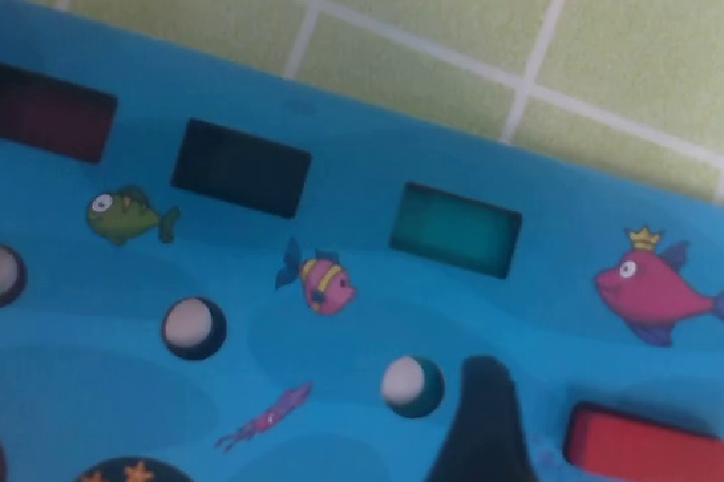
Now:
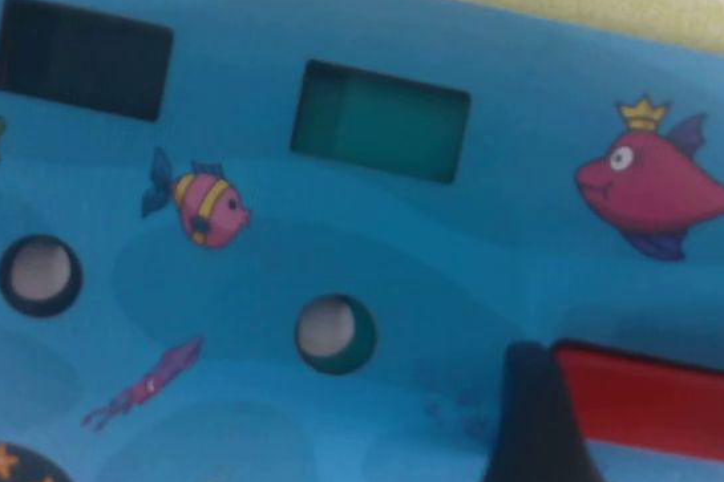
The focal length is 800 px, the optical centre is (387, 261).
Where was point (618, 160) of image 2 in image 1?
[625, 270]
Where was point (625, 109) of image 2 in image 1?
[631, 234]
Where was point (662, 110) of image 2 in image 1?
[657, 237]
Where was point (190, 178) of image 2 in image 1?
[313, 262]
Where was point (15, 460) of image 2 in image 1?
[151, 475]
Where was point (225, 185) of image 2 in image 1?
[339, 268]
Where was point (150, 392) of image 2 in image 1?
[269, 423]
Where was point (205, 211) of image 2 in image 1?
[322, 287]
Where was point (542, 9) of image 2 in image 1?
[572, 158]
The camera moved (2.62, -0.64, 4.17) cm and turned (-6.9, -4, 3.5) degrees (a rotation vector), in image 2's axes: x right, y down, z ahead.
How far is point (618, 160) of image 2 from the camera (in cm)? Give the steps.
In image 1: (625, 270)
Lens distortion: small
With the camera's turn undone = (625, 270) rotated by (6.9, 4, -3.5) degrees = (686, 156)
Shift in x = 686 − 618 = 68 px
Pixels from centre = 686 − 387 = 299 px
Depth = (focal length × move right − pixels from centre × move ahead) / shift = (800 × 2.62 − 299 × 4.17) / 68 = (2096 − 1246.83) / 68 = 849.17 / 68 = 12.5 cm
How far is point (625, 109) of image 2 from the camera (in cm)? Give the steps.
In image 1: (631, 234)
Lens distortion: small
With the camera's turn undone = (631, 234) rotated by (6.9, 4, -3.5) degrees = (692, 118)
Shift in x = 692 − 625 = 67 px
Pixels from centre = 692 − 387 = 305 px
Depth = (focal length × move right − pixels from centre × move ahead) / shift = (800 × 2.62 − 305 × 4.17) / 67 = (2096 − 1271.85) / 67 = 824.15 / 67 = 12.3 cm
